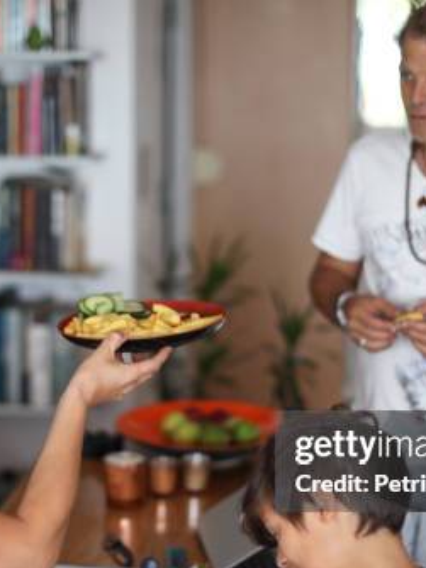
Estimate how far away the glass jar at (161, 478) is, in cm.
236.5
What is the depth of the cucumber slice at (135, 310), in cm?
184.0
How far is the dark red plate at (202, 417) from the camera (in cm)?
260.7
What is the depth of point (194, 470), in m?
2.377
